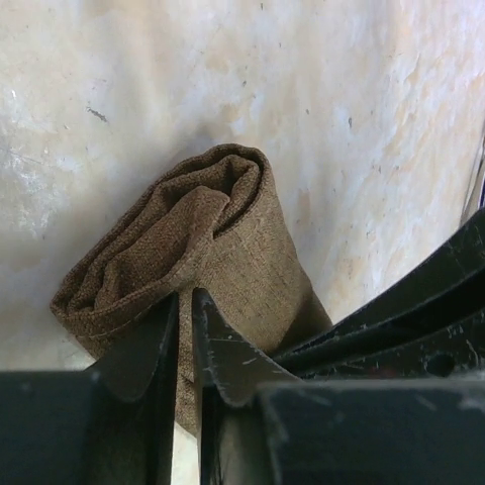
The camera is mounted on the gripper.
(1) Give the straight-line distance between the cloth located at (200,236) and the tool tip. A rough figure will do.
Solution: 0.03 meters
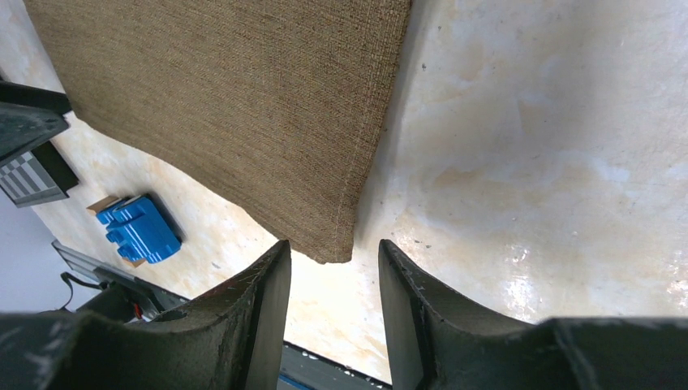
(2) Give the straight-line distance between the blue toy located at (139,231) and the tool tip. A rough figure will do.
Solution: 0.22 meters
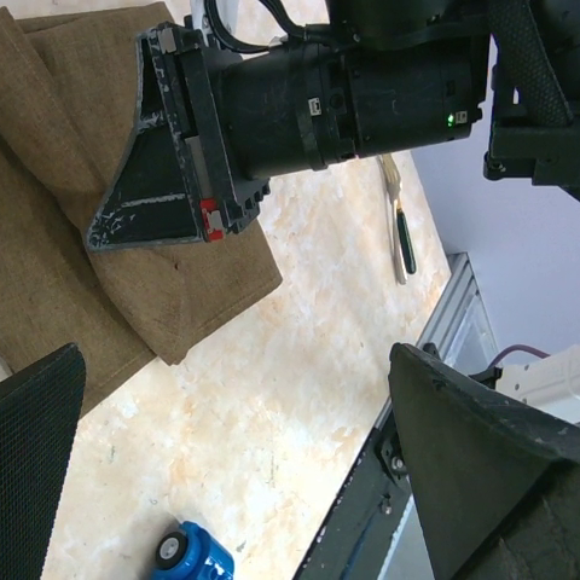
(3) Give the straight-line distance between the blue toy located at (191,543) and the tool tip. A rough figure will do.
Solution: 0.26 meters
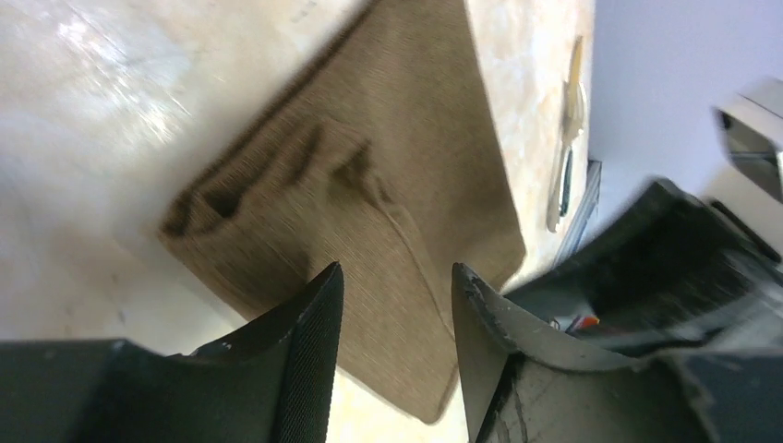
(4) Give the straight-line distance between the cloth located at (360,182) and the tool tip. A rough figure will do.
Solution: 0.05 meters
